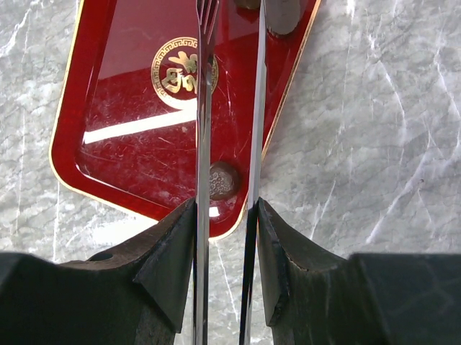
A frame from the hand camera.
(1) With respect to the gripper, is the red tray at <122, 151> located on the left or on the right?
A) left B) right
Solution: A
(2) What advance is still needed to bring the fingertips level with the red tray at <122, 151>?
A) 5.7 inches B) 3.4 inches
Solution: B
